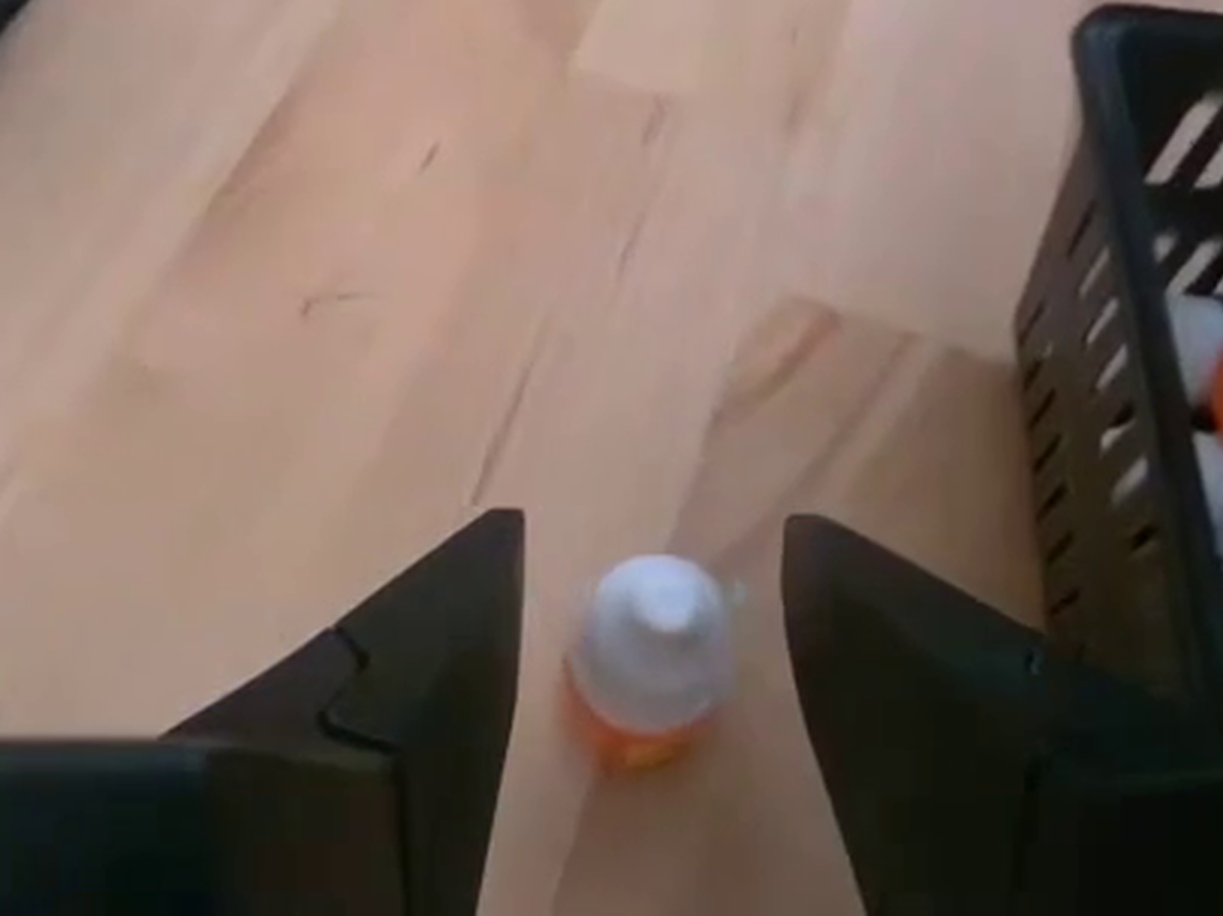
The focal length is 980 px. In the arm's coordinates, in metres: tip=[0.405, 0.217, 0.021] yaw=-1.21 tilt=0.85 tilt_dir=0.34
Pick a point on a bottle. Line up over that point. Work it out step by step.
Bottle: pixel (646, 664)
Where the gripper would land: (653, 619)
Offset right in the picture: about -0.005 m
Offset up in the picture: about -0.015 m
Picture right, in the arm's axes = (cos(yaw), sin(yaw)) = (cos(-1.21), sin(-1.21)) = (0.353, -0.936)
Picture up, in the arm's axes = (-sin(yaw), cos(yaw)) = (0.936, 0.353)
Move = offset right * picture right + offset up * picture up = -0.005 * (0.353, -0.936) + (-0.015) * (0.936, 0.353) = (-0.016, -0.001) m
Target = tip + move = (0.405, 0.217) + (-0.016, -0.001) = (0.389, 0.216) m
Length of the move = sqrt((-0.016)^2 + (-0.001)^2) = 0.016 m
Lined up already (within 0.02 m)? 0.016 < 0.02, so yes
